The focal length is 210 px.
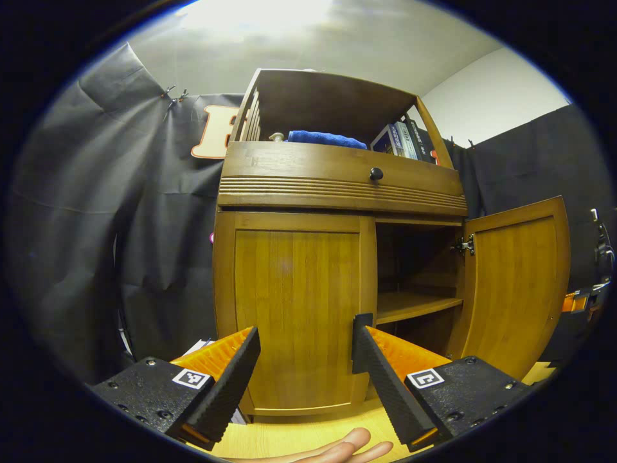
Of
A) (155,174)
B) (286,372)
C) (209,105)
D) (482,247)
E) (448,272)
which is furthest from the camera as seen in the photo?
(209,105)

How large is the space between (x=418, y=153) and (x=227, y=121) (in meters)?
0.758

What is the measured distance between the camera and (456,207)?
1.251 feet

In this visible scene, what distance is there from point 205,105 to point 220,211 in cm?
81.8

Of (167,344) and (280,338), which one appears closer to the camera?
(280,338)

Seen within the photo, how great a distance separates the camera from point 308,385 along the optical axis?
0.271 meters

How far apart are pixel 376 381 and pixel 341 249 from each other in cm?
25.1

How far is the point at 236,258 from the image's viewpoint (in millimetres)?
294

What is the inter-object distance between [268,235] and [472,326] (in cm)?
50.9

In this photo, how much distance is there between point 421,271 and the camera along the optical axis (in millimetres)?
553

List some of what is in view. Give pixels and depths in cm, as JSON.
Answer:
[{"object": "wooden shoe cabinet", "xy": [298, 289], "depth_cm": 30.4}, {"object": "folded blue towel", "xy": [324, 139], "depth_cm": 38.8}]

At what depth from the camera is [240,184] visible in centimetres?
31.6

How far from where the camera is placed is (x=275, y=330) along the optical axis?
28.4 cm

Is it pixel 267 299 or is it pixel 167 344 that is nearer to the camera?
pixel 267 299

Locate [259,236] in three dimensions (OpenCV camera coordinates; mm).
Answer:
(-74, 8, 308)

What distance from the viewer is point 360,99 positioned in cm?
58.5

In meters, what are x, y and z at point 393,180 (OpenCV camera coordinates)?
(0.166, -0.114, 0.366)

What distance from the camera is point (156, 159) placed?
0.568 m
